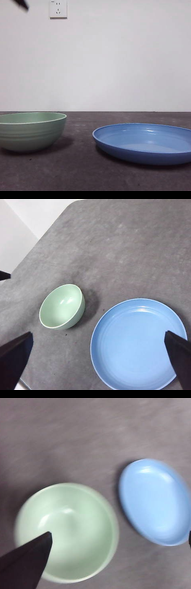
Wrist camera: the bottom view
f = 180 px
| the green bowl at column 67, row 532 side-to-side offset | 9.1 cm left |
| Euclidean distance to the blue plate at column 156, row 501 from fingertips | 31.5 cm |
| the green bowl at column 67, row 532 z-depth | 30.9 cm |
